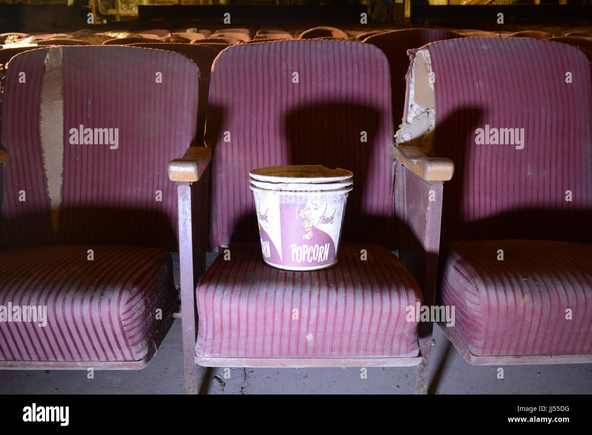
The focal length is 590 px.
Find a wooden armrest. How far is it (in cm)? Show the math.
Pixel: (424, 164)
Edges: (392, 151), (451, 175)
Size in pixels = sqrt((451 - 392)^2 + (175 - 151)^2) = 64 px
Physical size ≈ 13.3 cm
Depth = focal length * physical size / size in pixels = 590 * 13.3 / 64 = 122.6 cm
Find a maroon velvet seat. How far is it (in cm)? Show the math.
Pixel: (370, 214)
Edges: (294, 39), (318, 364)
Size in pixels = sqrt((318 - 294)^2 + (364 - 39)^2) = 326 px
Physical size ≈ 80.8 cm
Depth = focal length * physical size / size in pixels = 590 * 80.8 / 326 = 146.2 cm
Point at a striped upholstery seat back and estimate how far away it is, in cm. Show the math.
Pixel: (301, 128)
Edges: (206, 126), (393, 132)
Size in pixels = sqrt((393 - 206)^2 + (132 - 126)^2) = 187 px
Physical size ≈ 48.5 cm
Depth = focal length * physical size / size in pixels = 590 * 48.5 / 187 = 153.0 cm
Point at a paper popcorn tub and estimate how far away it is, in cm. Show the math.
Pixel: (300, 214)
Edges: (299, 269), (301, 165)
Size in pixels = sqrt((301 - 299)^2 + (269 - 165)^2) = 104 px
Physical size ≈ 21.5 cm
Depth = focal length * physical size / size in pixels = 590 * 21.5 / 104 = 122.0 cm
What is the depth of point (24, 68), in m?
1.548
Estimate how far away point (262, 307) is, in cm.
114.9
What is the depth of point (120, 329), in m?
1.157
